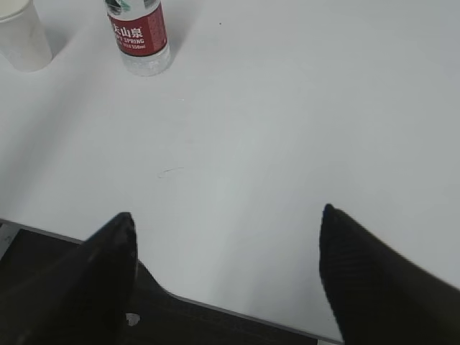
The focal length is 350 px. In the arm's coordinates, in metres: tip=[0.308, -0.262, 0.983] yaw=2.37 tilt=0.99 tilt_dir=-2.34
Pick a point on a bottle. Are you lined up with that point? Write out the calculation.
Bottle: at (139, 35)
Where the gripper would land if lowered straight down: (223, 323)
Offset right in the picture ≈ -0.098 m
Offset up in the picture ≈ 0.303 m
Picture right, in the arm's axes = (cos(yaw), sin(yaw)) = (cos(2.37), sin(2.37)) = (-0.717, 0.697)
Picture up, in the arm's axes = (-sin(yaw), cos(yaw)) = (-0.697, -0.717)
Move = offset right * picture right + offset up * picture up = -0.098 * (-0.717, 0.697) + 0.303 * (-0.697, -0.717) = (-0.141, -0.286) m
New position = tip + move = (0.308, -0.262) + (-0.141, -0.286) = (0.167, -0.548) m
Length of the move = sqrt((-0.141)^2 + (-0.286)^2) = 0.319 m
Lined up (within 0.02 m)? 0.319 >= 0.02, so no
